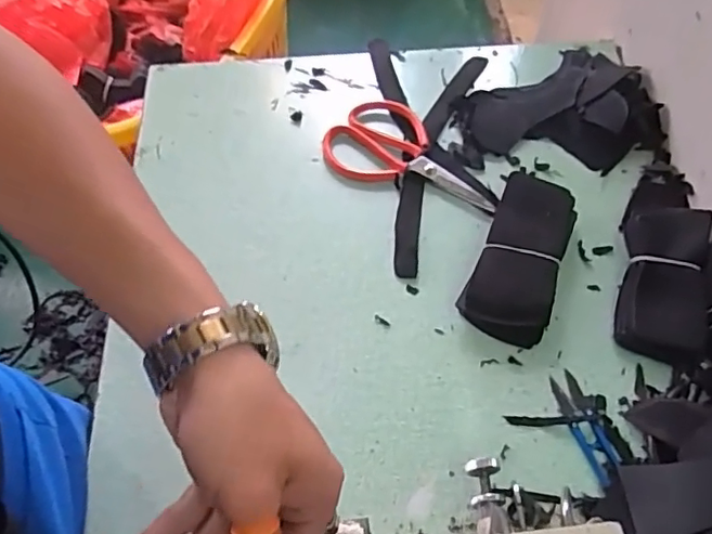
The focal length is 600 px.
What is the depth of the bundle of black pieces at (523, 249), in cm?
55.9
